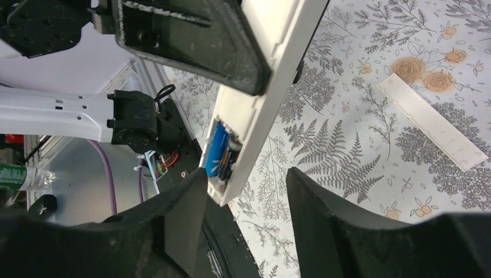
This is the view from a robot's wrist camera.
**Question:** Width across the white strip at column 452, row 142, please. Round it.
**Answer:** 3cm

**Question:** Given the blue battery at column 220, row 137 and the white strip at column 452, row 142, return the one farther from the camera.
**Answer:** The white strip

